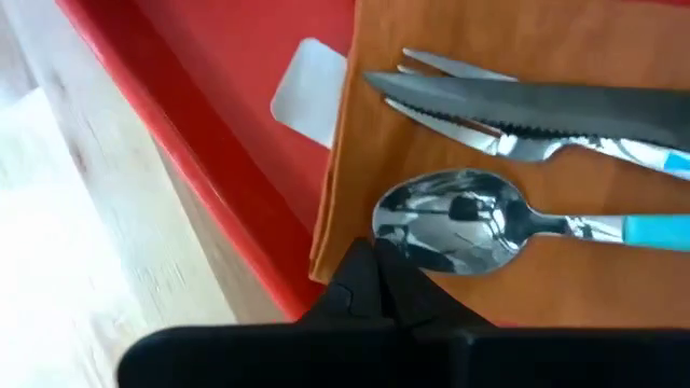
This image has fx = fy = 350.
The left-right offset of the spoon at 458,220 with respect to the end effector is 29 millimeters right.
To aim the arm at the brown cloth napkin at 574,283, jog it 73 millimeters right and 18 millimeters down.
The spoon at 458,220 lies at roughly 122 millimeters from the camera.
